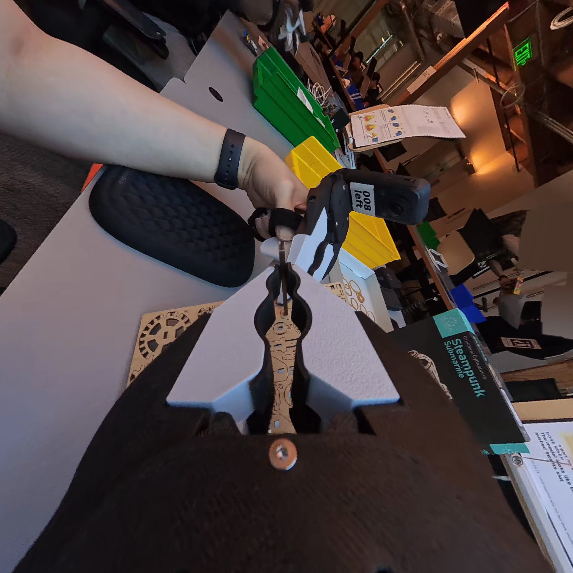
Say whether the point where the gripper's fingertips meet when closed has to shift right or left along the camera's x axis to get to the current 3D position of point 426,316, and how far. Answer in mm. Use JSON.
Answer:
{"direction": "right", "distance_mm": 1051}

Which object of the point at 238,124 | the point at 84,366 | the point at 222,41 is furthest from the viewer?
the point at 222,41

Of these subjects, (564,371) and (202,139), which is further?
(564,371)

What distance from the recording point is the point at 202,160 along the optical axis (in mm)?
269

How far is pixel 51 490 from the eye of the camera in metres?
0.140

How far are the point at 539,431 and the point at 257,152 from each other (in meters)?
0.564

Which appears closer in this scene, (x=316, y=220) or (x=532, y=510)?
(x=316, y=220)

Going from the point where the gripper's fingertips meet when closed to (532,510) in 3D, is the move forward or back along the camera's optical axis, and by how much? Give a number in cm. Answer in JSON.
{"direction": "forward", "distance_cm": 17.1}

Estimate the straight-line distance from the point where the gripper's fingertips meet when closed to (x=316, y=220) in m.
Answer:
0.087

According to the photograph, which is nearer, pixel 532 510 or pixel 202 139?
pixel 202 139

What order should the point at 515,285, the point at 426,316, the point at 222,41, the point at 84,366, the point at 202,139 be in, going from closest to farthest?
the point at 84,366, the point at 202,139, the point at 222,41, the point at 426,316, the point at 515,285

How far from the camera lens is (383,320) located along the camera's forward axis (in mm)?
562

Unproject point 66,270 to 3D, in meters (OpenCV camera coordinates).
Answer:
(-0.176, -0.013, 0.192)

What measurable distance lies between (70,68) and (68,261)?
0.172 meters

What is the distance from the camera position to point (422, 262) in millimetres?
2086

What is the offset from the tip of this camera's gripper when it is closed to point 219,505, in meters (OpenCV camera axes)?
(-0.010, 0.053, -0.110)

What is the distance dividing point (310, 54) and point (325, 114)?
1139 millimetres

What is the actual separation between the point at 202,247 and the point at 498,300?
3286mm

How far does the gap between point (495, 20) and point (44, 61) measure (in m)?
5.928

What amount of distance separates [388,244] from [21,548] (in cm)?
67.8

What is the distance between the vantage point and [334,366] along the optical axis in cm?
7.3

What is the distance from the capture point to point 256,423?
0.581 ft

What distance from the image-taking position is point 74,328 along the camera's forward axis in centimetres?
17.9

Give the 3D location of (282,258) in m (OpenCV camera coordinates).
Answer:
(-0.002, -0.017, 0.147)

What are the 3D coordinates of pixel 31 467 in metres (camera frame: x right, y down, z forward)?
(-0.147, 0.104, 0.139)

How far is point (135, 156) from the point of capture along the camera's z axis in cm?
24.6

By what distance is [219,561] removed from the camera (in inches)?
1.48
